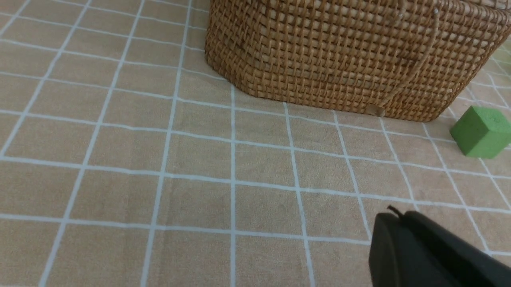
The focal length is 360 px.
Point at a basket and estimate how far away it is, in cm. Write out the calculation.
Location: (351, 59)
Endpoints: (206, 60), (487, 60)
Span in pixels = 487 - 206 = 281 px
Actual span ≈ 24.7 cm
Depth = focal length × actual span / span in pixels = 360 × 24.7 / 281 = 31.6 cm
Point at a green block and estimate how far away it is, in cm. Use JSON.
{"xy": [481, 131], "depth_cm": 32.9}
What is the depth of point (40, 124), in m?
0.243
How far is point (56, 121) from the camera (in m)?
0.248
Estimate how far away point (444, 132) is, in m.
0.360
